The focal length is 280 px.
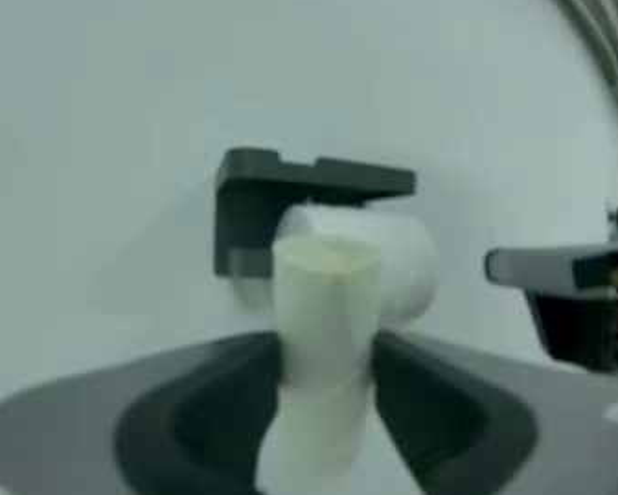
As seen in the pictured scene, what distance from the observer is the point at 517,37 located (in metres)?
0.46

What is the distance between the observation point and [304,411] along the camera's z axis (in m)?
0.11

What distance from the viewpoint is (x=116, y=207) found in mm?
215

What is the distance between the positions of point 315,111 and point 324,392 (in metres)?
0.27

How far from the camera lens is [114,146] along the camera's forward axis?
20.9 cm

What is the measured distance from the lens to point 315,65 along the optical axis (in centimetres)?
27.8

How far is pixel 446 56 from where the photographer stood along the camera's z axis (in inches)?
14.23

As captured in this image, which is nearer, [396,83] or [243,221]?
[243,221]

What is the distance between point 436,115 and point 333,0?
223mm

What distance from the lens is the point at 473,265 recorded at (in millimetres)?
390

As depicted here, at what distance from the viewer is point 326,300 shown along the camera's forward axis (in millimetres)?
89

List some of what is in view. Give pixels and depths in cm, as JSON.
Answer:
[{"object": "slim cream tube", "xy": [326, 335], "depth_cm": 9.4}]

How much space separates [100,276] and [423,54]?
503 mm

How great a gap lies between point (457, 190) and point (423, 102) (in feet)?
0.46

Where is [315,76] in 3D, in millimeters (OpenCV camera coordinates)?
(6, -195, 279)

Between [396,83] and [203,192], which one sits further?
[396,83]

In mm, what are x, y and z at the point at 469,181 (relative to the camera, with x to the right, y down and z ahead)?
(251, -97, 382)

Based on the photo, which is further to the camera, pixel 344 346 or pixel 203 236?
pixel 203 236
